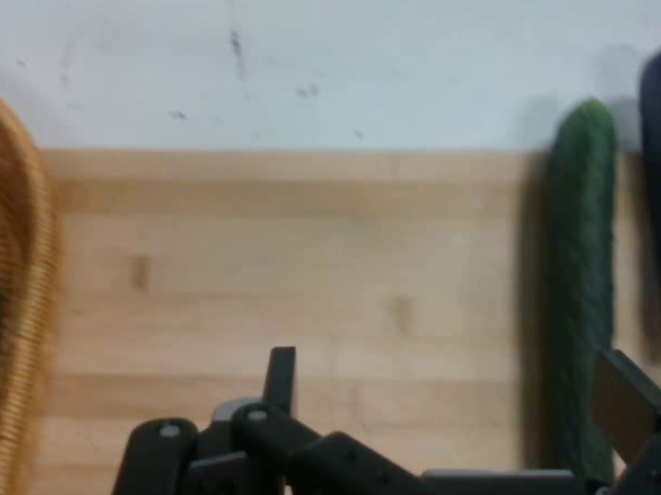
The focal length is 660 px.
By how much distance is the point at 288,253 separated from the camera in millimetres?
374

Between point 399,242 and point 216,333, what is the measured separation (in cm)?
11.3

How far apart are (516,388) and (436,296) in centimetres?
6.3

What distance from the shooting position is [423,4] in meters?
0.416

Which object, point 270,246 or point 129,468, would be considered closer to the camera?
point 129,468

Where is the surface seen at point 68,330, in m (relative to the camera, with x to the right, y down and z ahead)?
(-0.143, 0.045, 0.365)

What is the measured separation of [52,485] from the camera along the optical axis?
343mm

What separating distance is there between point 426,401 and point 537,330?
0.070 m

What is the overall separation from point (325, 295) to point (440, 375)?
7.5 cm

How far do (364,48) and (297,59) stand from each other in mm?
42

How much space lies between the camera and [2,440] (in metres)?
0.301

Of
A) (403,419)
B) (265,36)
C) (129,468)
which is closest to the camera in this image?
(129,468)

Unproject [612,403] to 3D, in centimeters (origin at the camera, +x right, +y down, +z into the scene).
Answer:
(6.6, 3.6, 15.6)

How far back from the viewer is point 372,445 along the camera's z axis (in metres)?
0.343

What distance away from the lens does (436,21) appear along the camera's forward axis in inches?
16.25

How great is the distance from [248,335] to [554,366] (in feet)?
0.520

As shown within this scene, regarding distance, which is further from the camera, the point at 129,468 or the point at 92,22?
the point at 92,22

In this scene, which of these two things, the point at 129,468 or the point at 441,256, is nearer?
the point at 129,468

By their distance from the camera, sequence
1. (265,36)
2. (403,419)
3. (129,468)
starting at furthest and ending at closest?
1. (265,36)
2. (403,419)
3. (129,468)

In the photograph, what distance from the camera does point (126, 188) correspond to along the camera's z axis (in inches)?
15.30

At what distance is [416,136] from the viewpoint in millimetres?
391

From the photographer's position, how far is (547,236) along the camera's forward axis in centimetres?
34.7

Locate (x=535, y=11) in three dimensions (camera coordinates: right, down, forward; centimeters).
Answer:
(12.6, -14.6, 41.1)
